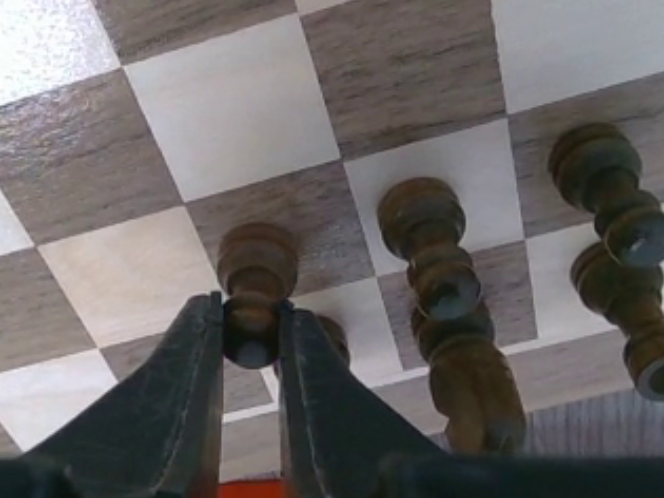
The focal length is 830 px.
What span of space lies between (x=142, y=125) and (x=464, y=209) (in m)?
0.062

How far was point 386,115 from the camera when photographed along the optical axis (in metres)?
0.146

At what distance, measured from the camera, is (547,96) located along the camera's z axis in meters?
0.148

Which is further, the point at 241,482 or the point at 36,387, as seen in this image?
the point at 241,482

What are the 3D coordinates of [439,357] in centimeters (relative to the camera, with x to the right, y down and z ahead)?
(2.1, 2.1, 16.6)

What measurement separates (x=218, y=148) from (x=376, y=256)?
40 millimetres

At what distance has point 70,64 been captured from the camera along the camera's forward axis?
0.435ft

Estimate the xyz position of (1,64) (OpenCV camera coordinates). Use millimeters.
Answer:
(-55, -30, 131)

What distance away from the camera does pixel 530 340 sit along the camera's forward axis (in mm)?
188

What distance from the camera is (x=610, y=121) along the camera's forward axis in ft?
0.501

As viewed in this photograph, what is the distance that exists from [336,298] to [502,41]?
62 millimetres

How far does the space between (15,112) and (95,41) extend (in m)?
0.020

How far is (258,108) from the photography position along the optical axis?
0.142 meters

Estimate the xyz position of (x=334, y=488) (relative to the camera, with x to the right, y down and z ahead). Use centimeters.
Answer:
(0.0, 1.9, 6.7)

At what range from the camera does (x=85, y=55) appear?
0.433 feet

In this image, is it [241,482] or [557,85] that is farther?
[241,482]

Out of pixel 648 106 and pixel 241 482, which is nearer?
pixel 648 106

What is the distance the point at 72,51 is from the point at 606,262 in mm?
109

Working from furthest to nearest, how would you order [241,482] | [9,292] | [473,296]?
[241,482], [9,292], [473,296]

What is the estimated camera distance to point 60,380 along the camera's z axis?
0.588 ft

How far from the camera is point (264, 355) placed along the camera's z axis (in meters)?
0.139

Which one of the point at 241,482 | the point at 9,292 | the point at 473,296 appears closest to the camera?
the point at 473,296

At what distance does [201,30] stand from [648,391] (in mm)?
101
